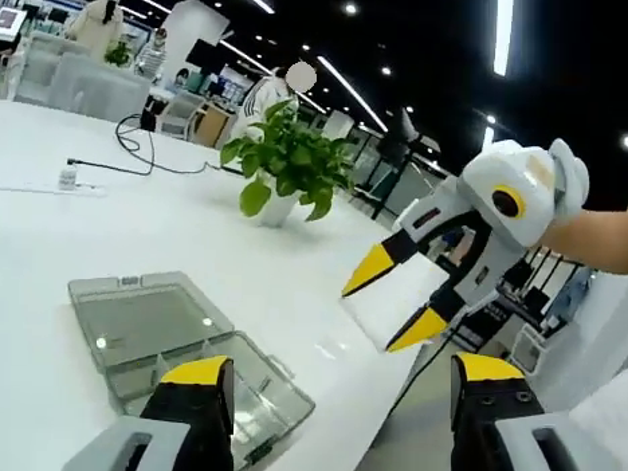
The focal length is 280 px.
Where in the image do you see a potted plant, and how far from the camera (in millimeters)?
(286, 171), 680 millimeters

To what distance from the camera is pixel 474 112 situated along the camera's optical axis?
12.127ft

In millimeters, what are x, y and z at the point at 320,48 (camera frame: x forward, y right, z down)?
(4450, 37, -3473)

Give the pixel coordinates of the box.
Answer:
[173, 344]

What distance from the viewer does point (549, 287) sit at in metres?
3.636

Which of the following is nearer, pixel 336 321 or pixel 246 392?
pixel 246 392

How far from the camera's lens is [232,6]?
386.1 centimetres

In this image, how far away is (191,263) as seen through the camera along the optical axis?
427 millimetres

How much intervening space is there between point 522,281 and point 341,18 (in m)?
4.458

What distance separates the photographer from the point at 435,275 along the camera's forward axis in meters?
1.339

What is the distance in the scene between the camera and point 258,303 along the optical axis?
0.433m

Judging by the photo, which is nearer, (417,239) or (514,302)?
(417,239)

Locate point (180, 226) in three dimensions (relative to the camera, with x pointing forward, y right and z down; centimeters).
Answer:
(50.7, -26.0, -1.8)

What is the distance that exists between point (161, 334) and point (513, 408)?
0.943 ft

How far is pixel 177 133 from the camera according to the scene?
8.765 ft

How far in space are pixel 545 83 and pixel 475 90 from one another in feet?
4.122

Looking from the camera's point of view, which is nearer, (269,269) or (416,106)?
(269,269)

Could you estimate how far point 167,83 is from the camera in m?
3.418

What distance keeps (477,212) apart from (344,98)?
597.7 cm
